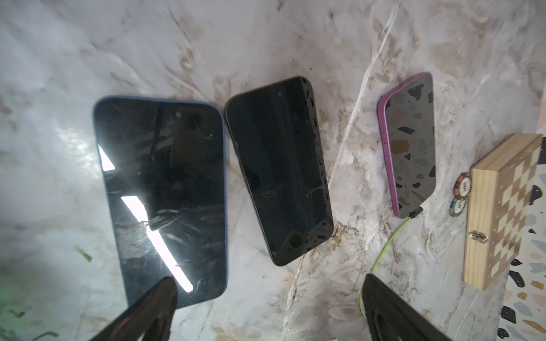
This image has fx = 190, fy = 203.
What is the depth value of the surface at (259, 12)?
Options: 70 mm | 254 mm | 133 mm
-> 133 mm
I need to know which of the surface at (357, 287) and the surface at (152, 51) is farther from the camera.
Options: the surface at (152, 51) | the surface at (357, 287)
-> the surface at (357, 287)
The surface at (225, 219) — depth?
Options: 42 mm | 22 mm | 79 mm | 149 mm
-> 149 mm
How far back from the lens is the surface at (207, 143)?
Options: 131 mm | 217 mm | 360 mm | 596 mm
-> 131 mm
